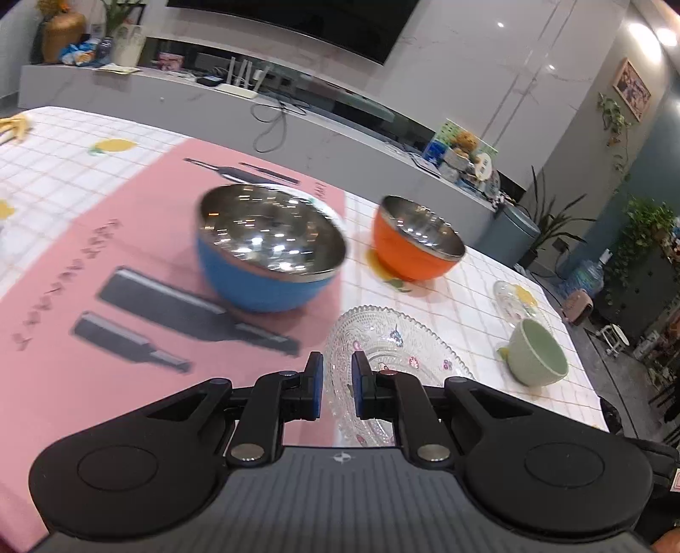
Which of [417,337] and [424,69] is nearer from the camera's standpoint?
[417,337]

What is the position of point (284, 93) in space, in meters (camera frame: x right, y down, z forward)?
(-0.299, -1.001, 1.439)

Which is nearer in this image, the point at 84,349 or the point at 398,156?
the point at 84,349

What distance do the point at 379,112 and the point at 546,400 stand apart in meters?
1.607

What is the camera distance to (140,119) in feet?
4.013

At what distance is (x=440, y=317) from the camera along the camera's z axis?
0.399 m

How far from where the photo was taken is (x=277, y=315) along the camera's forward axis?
0.286m

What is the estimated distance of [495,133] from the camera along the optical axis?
152.5cm

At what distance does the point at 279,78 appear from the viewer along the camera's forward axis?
1.378m

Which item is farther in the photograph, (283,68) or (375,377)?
(283,68)

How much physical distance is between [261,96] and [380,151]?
64.9 cm

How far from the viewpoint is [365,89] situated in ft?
4.695

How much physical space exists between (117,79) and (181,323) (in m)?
1.706

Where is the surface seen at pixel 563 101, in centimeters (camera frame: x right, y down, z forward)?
(133.5, -110.0, 131.7)

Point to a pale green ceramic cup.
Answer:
(536, 352)

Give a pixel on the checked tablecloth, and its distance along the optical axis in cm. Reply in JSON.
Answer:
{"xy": [459, 306], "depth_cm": 43.9}

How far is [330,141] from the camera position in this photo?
4.524 ft

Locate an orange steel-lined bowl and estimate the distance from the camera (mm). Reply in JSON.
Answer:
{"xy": [415, 245], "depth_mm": 352}

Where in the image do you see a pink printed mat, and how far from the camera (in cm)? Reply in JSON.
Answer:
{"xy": [106, 255], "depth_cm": 24.0}

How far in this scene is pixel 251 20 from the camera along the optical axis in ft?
3.602

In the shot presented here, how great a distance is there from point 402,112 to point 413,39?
1.398 ft
